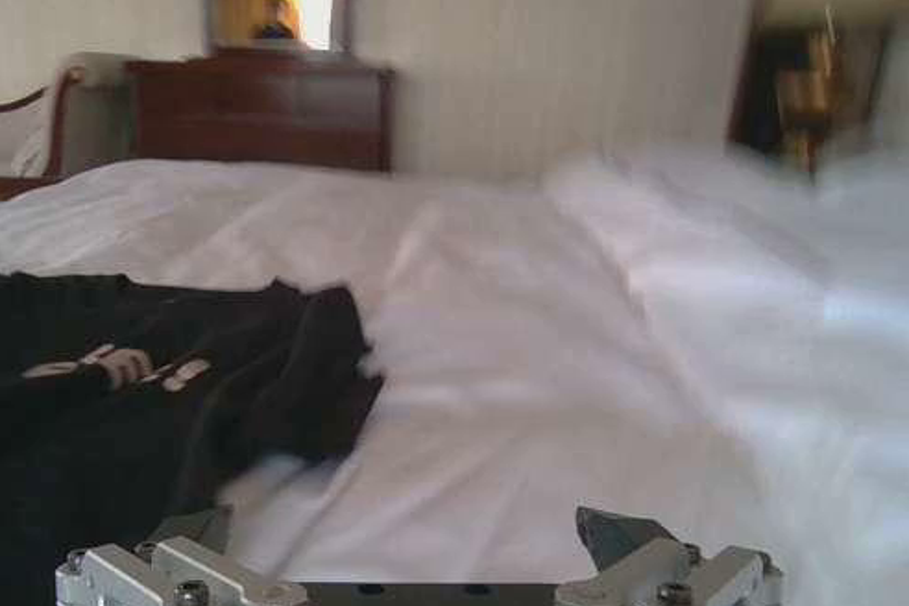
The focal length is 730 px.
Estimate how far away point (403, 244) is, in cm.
96.9
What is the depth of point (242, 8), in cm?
332.0
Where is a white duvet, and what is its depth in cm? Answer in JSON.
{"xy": [706, 344], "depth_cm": 63.2}
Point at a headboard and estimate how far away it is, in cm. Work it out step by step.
Position in the image: (226, 108)
Opposite edges: (135, 100), (390, 115)
Size in pixels = √((390 − 135)² + (115 − 100)²) = 255 px
Physical size ≈ 110.1 cm
Distance from the camera = focal length × physical size / size in pixels = 730 × 110.1 / 255 = 315.2 cm
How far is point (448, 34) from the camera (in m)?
3.30
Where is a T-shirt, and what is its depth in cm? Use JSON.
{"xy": [0, 424], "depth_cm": 44.8}
